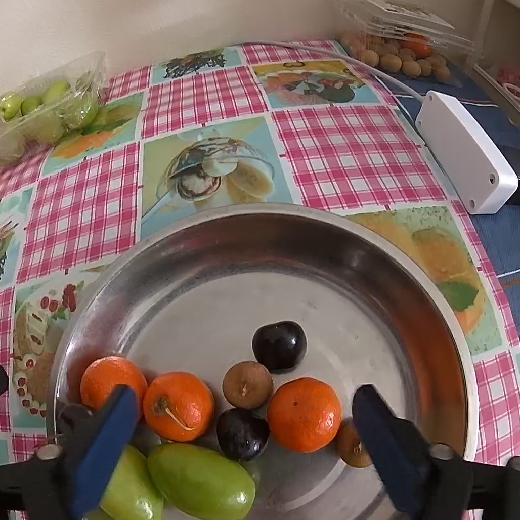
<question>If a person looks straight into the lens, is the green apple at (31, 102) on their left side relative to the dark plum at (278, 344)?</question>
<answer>no</answer>
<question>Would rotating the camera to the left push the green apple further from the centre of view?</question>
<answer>no</answer>
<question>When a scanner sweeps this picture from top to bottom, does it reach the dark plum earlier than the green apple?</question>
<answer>no</answer>
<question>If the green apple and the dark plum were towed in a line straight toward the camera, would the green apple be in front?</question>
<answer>no</answer>
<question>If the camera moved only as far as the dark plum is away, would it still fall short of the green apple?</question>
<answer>yes</answer>
